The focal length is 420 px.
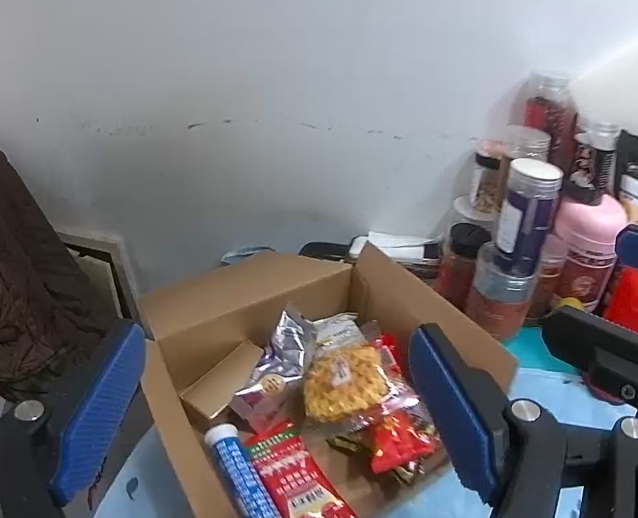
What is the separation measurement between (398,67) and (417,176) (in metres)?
0.165

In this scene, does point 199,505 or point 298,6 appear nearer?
point 199,505

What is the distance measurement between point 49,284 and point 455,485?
788 mm

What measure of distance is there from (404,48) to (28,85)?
2.565 feet

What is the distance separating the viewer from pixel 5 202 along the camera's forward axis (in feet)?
2.021

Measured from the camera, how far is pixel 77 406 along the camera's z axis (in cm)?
7.1

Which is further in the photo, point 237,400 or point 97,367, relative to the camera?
point 237,400

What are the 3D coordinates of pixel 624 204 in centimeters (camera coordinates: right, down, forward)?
(41.5, -5.8, 44.4)

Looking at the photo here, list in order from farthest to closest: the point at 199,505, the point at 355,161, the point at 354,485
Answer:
1. the point at 355,161
2. the point at 354,485
3. the point at 199,505

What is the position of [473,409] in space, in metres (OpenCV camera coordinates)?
(0.034, 0.034, 0.084)

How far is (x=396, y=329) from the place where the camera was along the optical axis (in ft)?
1.402

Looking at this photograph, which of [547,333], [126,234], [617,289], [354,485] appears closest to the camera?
[547,333]

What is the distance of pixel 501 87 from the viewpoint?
0.500 m

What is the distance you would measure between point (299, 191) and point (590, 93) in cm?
48.0

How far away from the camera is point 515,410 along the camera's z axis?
0.079 metres

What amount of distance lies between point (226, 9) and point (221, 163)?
260 mm

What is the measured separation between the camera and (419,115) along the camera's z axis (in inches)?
21.88

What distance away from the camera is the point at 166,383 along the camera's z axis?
1.057ft

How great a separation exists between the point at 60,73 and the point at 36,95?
10.5cm

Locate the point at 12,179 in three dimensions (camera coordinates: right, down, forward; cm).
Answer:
(-59.0, -14.0, 63.3)

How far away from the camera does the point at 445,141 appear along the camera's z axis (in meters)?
0.567

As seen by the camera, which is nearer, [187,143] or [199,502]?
[199,502]

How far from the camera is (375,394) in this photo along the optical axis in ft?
1.129
